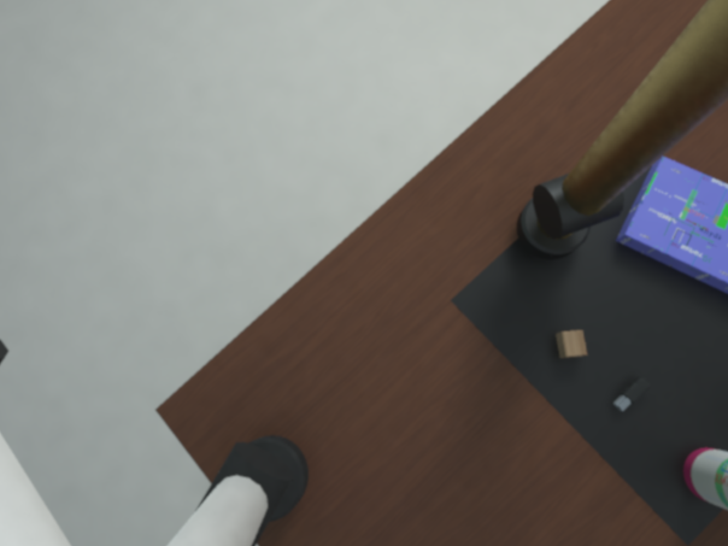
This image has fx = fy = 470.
I'd like to know how much farther the surface at (x=203, y=191) is than the surface at (x=286, y=500) from where the camera is. [cm] A rough figure will do. Leave out the unit. Answer: 90
Camera-wise, the surface at (x=394, y=504) or the surface at (x=83, y=144), which is closer? Answer: surface at (x=394, y=504)
Would you say the surface at (x=350, y=91) or the surface at (x=540, y=189) is farther from the camera? Answer: surface at (x=350, y=91)
